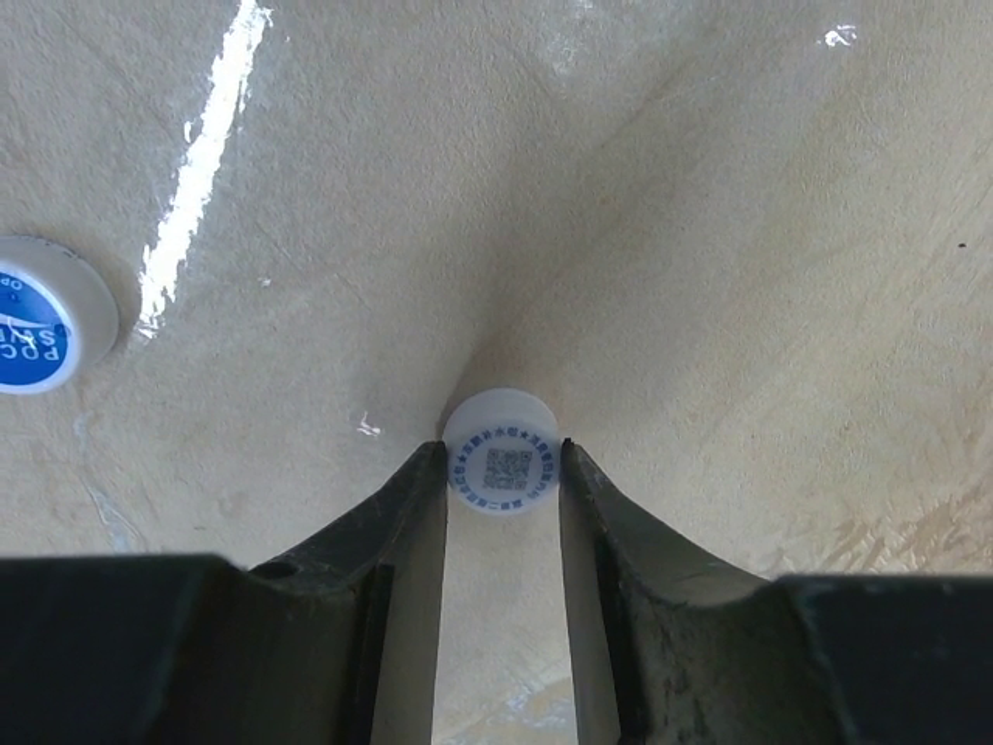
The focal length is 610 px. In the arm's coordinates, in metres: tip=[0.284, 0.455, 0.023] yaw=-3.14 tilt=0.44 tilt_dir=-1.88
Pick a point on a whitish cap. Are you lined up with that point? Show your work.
Whitish cap: at (500, 455)
Going straight down, the gripper lands at: (502, 455)
Offset right in the picture ≈ -0.001 m
Offset up in the picture ≈ 0.003 m
Picture right, in the arm's axes = (cos(yaw), sin(yaw)) = (cos(-3.14), sin(-3.14)) = (-1.000, -0.002)
Picture up, in the arm's axes = (-sin(yaw), cos(yaw)) = (0.002, -1.000)
Move = offset right × picture right + offset up × picture up = -0.001 × (-1.000, -0.002) + 0.003 × (0.002, -1.000) = (0.001, -0.003) m
New position = tip + move = (0.284, 0.455) + (0.001, -0.003) = (0.285, 0.452) m
Distance to move = √(0.001² + (-0.003)²) = 0.003 m
Lined up (within 0.02 m)? 0.003 < 0.02, so yes
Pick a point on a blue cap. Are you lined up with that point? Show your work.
Blue cap: at (34, 318)
Going straight down, the gripper lands at: (502, 455)
Offset right in the picture ≈ -0.093 m
Offset up in the picture ≈ 0.041 m
Picture right, in the arm's axes = (cos(yaw), sin(yaw)) = (cos(-3.14), sin(-3.14)) = (-1.000, -0.002)
Picture up, in the arm's axes = (-sin(yaw), cos(yaw)) = (0.002, -1.000)
Move = offset right × picture right + offset up × picture up = -0.093 × (-1.000, -0.002) + 0.041 × (0.002, -1.000) = (0.093, -0.041) m
New position = tip + move = (0.284, 0.455) + (0.093, -0.041) = (0.377, 0.414) m
Distance to move = √(0.093² + (-0.041)²) = 0.102 m
Lined up (within 0.02 m)? 0.102 ≥ 0.02, so no
